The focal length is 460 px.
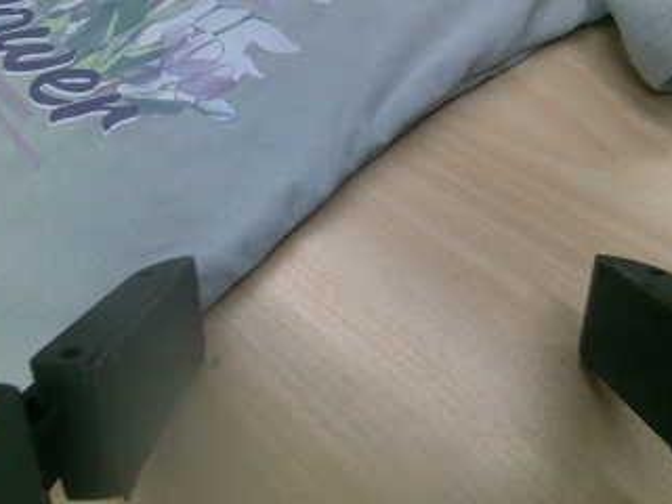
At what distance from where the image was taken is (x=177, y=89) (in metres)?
0.138

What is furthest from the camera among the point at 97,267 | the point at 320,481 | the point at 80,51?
the point at 80,51

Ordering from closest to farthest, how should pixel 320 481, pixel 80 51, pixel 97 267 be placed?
pixel 320 481 < pixel 97 267 < pixel 80 51

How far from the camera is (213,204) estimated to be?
11.8 centimetres

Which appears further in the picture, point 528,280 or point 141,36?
point 141,36

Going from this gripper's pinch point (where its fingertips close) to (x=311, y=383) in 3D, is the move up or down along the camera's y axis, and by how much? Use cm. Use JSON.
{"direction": "down", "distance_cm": 2.1}

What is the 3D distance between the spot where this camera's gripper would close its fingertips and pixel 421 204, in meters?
0.021

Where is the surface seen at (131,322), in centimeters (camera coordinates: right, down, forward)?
(-2.9, 1.0, 6.6)

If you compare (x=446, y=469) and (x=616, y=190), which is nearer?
(x=446, y=469)

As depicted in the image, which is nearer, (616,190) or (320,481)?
(320,481)

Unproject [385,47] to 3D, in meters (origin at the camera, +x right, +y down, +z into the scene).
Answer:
(0.015, -0.062, 0.138)

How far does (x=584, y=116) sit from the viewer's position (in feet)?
0.424

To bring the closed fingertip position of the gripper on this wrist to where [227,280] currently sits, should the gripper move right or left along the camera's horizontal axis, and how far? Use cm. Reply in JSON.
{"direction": "left", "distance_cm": 3.7}

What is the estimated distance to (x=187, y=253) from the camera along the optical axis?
11.2 cm

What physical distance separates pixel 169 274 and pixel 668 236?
0.116m

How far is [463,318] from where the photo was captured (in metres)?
0.102

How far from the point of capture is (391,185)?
0.394 ft

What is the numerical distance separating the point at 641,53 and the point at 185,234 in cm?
13.6

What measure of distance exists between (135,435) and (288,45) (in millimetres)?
122

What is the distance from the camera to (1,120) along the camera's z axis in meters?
0.135

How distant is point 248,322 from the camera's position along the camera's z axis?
104mm

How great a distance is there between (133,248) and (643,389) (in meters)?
0.109

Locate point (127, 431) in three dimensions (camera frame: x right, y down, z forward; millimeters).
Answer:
(-29, 25, 63)

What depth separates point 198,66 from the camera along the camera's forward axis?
0.466 ft

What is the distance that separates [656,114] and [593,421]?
93mm

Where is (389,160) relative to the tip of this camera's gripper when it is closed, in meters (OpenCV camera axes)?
(0.002, -0.031, 0.012)

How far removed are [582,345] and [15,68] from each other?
17.9 centimetres
